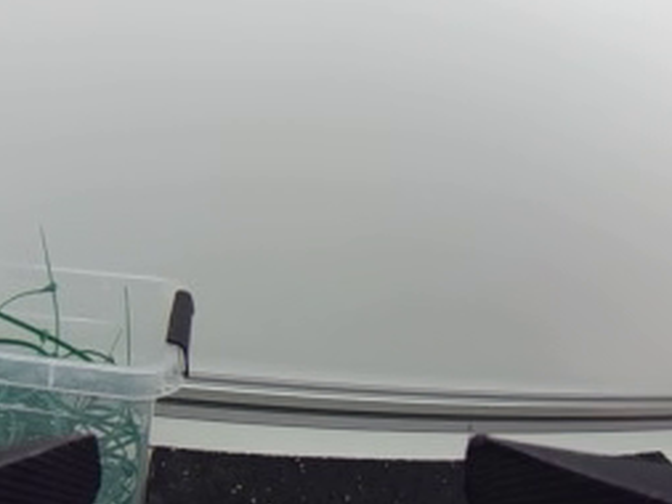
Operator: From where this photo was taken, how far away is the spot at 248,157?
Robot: 604 millimetres.
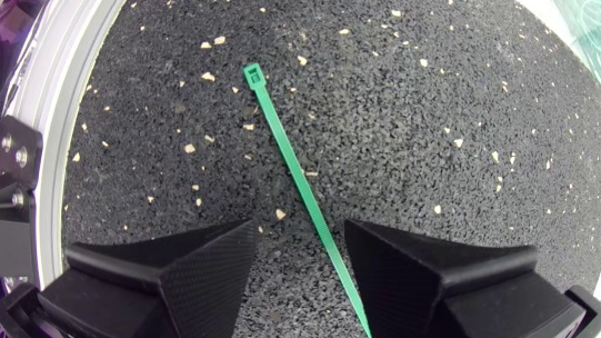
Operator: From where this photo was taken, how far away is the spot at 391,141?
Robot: 122 millimetres.
